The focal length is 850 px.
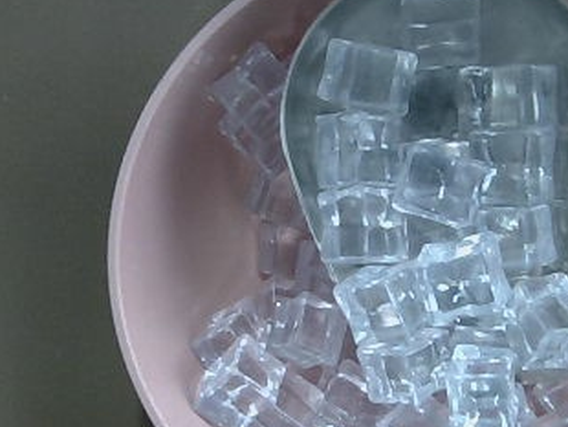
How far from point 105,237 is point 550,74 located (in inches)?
7.65

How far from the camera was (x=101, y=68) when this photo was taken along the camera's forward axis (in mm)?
363

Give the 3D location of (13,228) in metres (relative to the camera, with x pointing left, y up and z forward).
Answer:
(0.114, -0.006, 0.362)

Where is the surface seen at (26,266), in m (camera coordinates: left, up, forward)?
(0.108, -0.023, 0.362)

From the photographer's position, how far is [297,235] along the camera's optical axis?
12.86 inches

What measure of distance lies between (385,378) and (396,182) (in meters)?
0.064

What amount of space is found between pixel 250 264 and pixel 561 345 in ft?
0.425

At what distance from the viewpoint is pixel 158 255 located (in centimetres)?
28.8

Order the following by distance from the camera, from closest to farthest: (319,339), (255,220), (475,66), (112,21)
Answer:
(475,66)
(319,339)
(255,220)
(112,21)

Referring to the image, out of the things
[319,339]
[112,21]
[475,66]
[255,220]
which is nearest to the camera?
[475,66]

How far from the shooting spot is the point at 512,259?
0.878ft

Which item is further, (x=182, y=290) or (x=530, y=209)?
(x=182, y=290)

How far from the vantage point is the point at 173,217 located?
0.972 ft

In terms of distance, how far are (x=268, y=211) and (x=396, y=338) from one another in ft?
0.281

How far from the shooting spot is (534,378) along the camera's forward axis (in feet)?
0.892

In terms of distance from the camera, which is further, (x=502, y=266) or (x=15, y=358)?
(x=15, y=358)

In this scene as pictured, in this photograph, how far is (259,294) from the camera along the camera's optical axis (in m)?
0.332

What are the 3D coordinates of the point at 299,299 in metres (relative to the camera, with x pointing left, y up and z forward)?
(-0.006, -0.031, 0.302)

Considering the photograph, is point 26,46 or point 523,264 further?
point 26,46

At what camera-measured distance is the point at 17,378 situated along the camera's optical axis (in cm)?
36.0

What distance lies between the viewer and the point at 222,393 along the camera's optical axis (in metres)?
0.289

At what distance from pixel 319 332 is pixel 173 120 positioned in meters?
0.089

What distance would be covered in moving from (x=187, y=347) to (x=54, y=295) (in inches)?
3.54
